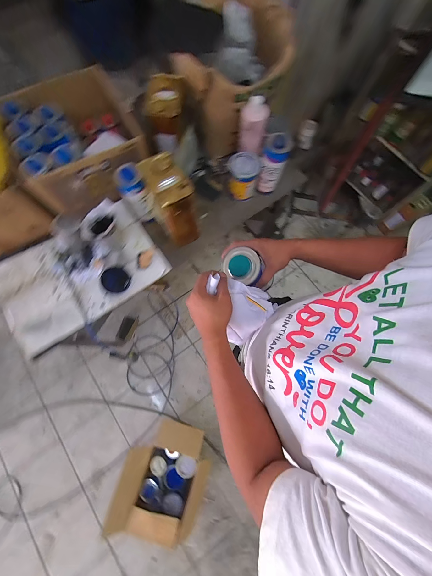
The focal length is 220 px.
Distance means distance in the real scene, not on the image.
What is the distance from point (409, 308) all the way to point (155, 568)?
65.93 inches

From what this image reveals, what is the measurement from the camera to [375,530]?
0.480 feet

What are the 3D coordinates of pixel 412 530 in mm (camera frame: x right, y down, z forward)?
(118, 145, 130)

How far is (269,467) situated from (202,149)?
3.350ft

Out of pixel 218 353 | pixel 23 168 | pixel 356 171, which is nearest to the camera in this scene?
pixel 218 353

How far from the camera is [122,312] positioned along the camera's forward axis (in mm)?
1342

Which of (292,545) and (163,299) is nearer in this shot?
(292,545)

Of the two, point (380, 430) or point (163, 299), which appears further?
point (163, 299)

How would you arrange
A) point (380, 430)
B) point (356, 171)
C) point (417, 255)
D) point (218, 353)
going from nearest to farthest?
point (380, 430)
point (417, 255)
point (218, 353)
point (356, 171)

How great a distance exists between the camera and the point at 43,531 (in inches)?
42.96

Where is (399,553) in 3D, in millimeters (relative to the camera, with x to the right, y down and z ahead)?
(111, 161, 132)

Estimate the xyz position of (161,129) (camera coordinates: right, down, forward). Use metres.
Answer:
(-0.177, -0.511, 0.703)

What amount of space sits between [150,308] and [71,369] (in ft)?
1.878

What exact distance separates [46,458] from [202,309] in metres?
1.500

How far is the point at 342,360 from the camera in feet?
0.774

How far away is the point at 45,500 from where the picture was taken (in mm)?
1128

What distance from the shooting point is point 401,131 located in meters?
1.255

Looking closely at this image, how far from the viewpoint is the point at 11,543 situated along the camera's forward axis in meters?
1.068

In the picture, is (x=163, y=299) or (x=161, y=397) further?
(x=163, y=299)

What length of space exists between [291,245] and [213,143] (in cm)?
66.3

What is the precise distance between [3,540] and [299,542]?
1751 mm

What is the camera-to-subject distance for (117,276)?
0.759 m

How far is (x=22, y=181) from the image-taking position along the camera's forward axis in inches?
24.83
